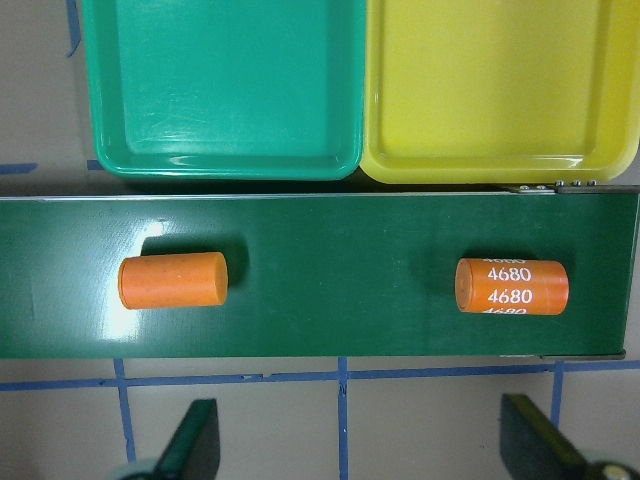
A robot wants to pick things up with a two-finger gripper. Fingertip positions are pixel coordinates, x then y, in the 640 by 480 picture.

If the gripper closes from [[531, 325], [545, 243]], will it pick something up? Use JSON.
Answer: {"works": true}

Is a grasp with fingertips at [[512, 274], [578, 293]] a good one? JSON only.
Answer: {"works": false, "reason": "finger_hits_object"}

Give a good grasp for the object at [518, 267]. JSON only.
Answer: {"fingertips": [[502, 318], [512, 248]]}

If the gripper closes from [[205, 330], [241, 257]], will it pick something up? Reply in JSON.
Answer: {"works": false, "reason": "slips"}

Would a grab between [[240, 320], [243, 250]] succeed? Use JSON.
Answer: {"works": false, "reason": "slips"}

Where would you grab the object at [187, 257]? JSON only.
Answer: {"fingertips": [[173, 241], [182, 312]]}

